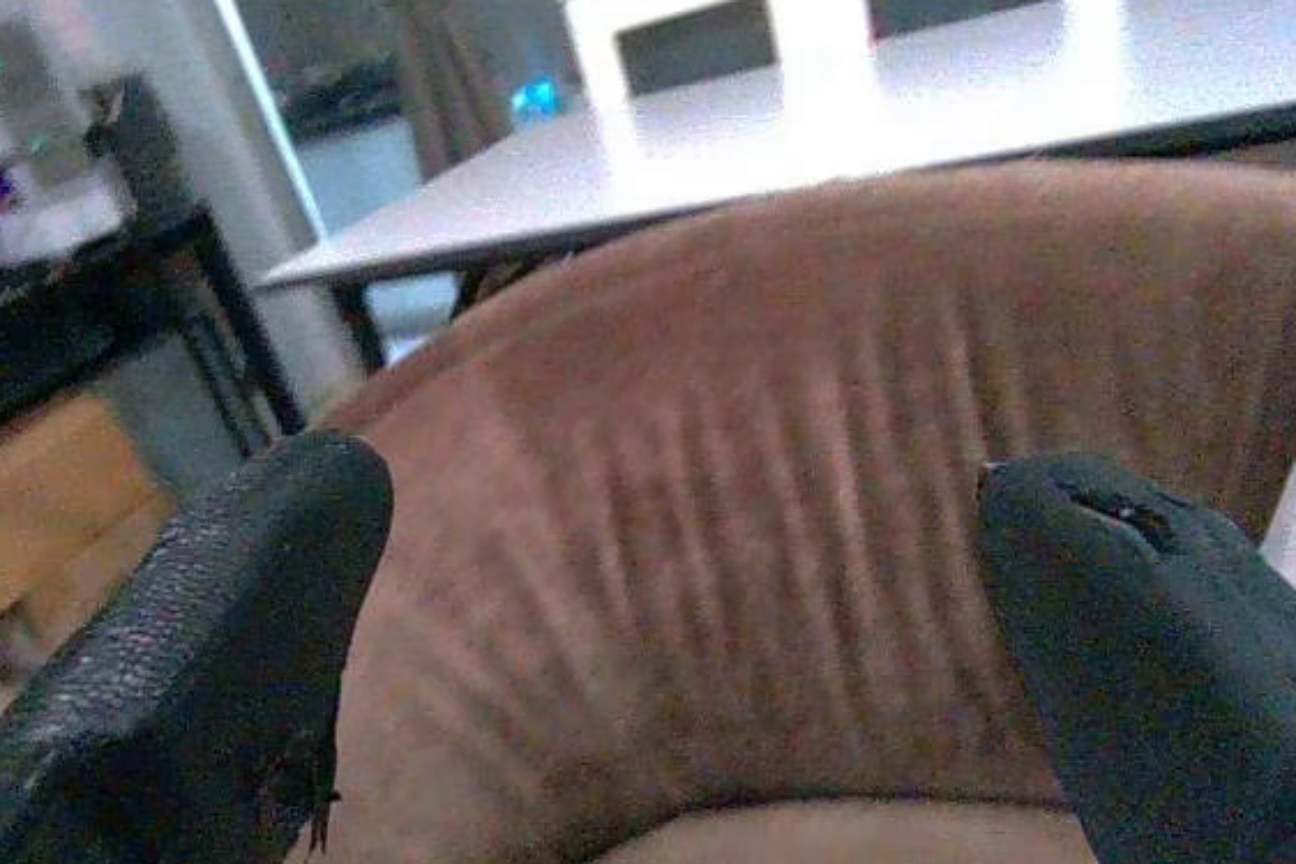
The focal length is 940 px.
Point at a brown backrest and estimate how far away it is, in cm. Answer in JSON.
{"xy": [679, 584], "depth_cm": 59.9}
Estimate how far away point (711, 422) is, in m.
0.59
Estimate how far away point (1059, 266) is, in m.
0.52
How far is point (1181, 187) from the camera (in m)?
0.52
